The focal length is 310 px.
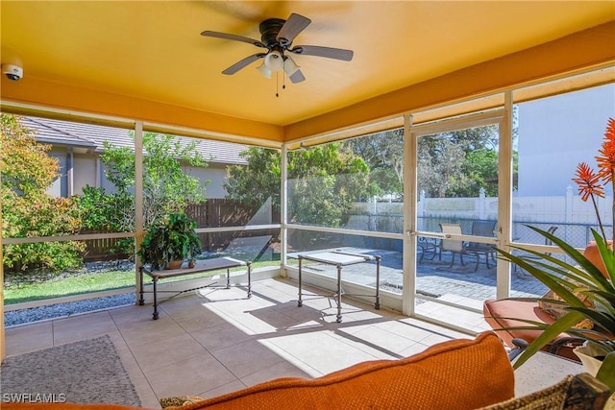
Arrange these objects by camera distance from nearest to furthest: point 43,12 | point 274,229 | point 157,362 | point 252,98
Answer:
point 43,12, point 157,362, point 252,98, point 274,229

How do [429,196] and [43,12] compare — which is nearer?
[43,12]

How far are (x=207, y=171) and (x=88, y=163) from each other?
57.8 inches

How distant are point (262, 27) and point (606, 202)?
293 cm

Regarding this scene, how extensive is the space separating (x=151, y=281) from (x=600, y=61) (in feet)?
16.6

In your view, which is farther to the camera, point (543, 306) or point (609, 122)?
point (543, 306)

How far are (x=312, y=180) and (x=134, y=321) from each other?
10.2 ft

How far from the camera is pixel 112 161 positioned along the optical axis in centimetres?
396

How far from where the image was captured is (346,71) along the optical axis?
10.1ft

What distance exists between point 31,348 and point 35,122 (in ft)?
7.78

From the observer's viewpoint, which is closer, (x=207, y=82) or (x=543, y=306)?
(x=543, y=306)

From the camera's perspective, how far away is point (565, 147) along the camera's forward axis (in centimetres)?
264

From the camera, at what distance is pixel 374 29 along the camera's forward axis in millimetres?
2287

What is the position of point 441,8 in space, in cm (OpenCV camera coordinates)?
(88, -130, 203)

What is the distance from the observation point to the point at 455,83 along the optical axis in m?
3.09

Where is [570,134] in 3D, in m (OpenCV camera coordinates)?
(2.22, -0.59, 2.61)

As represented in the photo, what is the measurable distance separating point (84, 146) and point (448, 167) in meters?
4.27

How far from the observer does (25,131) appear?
3389 mm

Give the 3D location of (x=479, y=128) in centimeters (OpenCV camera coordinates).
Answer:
(170, -76, 306)

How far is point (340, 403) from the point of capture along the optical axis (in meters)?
0.51

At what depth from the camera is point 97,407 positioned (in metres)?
0.52

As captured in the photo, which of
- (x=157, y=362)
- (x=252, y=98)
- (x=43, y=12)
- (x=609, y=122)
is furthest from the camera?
(x=252, y=98)

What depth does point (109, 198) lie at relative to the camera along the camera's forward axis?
3.95 m
